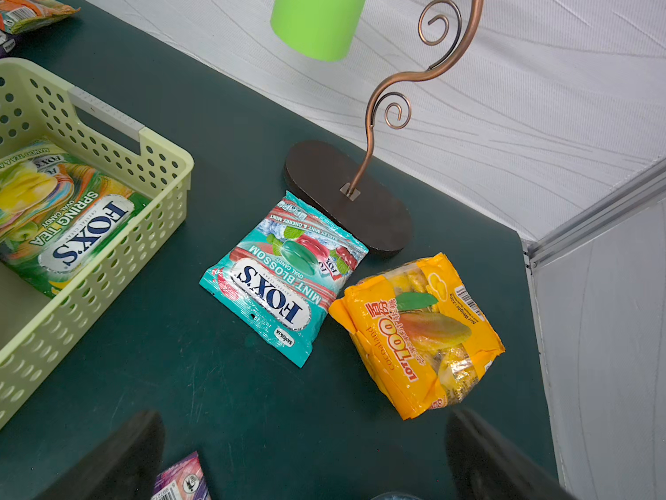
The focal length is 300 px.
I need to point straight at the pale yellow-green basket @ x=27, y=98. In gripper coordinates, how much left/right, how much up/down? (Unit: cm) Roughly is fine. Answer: left: 29, up: 9
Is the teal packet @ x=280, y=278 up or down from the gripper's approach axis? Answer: down
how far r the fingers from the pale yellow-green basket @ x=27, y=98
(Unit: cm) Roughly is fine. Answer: 41
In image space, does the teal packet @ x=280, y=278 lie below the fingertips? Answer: no
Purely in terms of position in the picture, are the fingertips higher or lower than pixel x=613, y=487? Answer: higher
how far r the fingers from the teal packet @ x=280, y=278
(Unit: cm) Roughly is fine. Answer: 25
